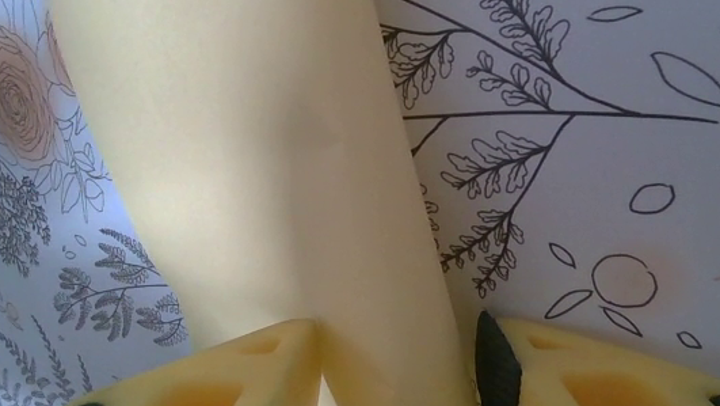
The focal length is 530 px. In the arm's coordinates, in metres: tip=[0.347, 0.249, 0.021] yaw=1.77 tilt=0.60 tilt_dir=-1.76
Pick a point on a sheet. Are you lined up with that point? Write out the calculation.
Sheet: at (218, 84)
Where the gripper would land if it went straight down: (405, 340)
Gap right in the picture: about -0.037 m
Gap up in the picture: about 0.044 m
Picture right, in the arm's axes = (cos(yaw), sin(yaw)) = (cos(1.77), sin(1.77)) = (-0.198, 0.980)
Picture up, in the arm's axes = (-sin(yaw), cos(yaw)) = (-0.980, -0.198)
Move = gap right * picture right + gap up * picture up = -0.037 * (-0.198, 0.980) + 0.044 * (-0.980, -0.198) = (-0.036, -0.045) m
Target = tip + move = (0.347, 0.249) + (-0.036, -0.045) = (0.311, 0.204) m
Distance to move = sqrt((-0.036)^2 + (-0.045)^2) = 0.058 m
Lined up (within 0.02 m)? 0.058 >= 0.02, so no
